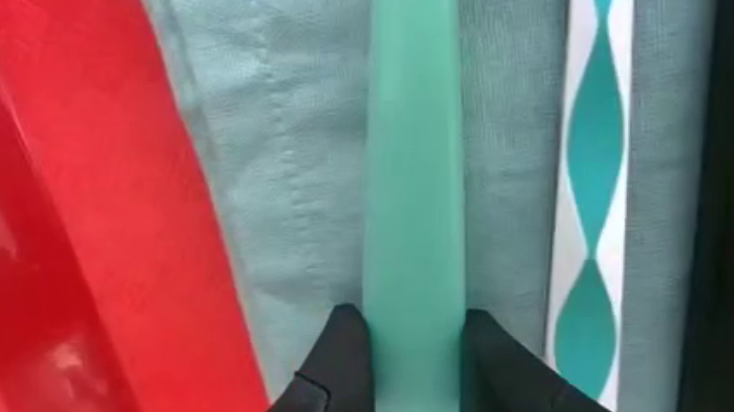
How far into the scene is the napkin at (x=289, y=134), counting from the camera? Roughly is fine.
Answer: 10 centimeters
Camera-to-teal utensil handle at (x=414, y=187) range? Roughly is fine.
Answer: 10 centimeters
Tell me the distance from the viewpoint to pixel (x=305, y=288). Roughly is fine.
Answer: 11 centimeters
the depth at pixel (x=191, y=220)? Roughly is fine.
Answer: 12 centimeters
I need to know if pixel (x=489, y=170) is closer than 20 centimeters to the camera. Write 1 for yes and 0 for no.
Answer: 1
How far from the camera would you say pixel (x=75, y=199) is? Roughly is fine.
Answer: 12 centimeters
Find the depth of pixel (x=611, y=310). Roughly is fine.
Answer: 10 centimeters
what depth is pixel (x=667, y=347) at
Roughly is fine.
Answer: 11 centimeters
